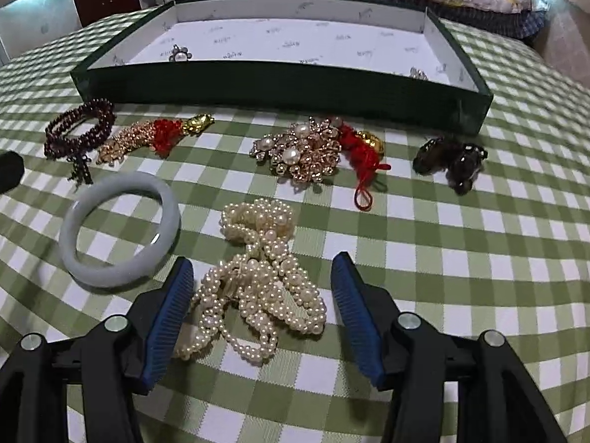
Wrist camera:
1. What distance separates the green checked cloth seen at column 486, row 249 from the camera?
(A) 2.4in
(B) 9.8in
(C) 1.2in
(D) 4.8in
D
2. How far is the sparkly brooch seen at column 305, row 151 from the green checked cloth seen at column 486, row 249?
(A) 4.4in
(B) 2.4in
A
3. how long the sparkly brooch seen at column 305, row 151 is?
(A) 3.0in
(B) 2.0in
B
